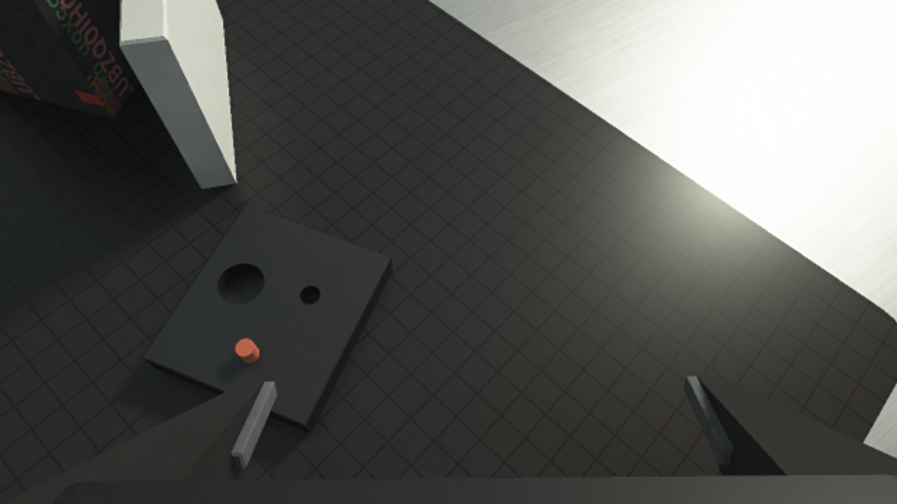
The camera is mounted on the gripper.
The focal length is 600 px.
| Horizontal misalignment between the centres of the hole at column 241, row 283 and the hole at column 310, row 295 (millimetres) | 23 millimeters |
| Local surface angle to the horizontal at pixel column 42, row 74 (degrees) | 90° |
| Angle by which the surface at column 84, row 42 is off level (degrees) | 90° |
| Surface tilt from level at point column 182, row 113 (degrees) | 90° |
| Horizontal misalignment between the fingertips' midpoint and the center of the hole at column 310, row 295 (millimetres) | 67 millimeters |
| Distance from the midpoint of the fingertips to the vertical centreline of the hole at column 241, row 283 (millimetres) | 88 millimeters |
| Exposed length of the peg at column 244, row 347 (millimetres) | 6 millimeters |
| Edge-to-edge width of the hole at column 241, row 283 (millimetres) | 15 millimeters |
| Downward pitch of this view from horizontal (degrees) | 61° |
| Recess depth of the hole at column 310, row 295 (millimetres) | 6 millimeters |
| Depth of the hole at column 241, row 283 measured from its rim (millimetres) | 8 millimeters |
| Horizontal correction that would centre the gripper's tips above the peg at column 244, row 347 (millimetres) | 71 millimeters |
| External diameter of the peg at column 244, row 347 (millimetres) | 6 millimeters |
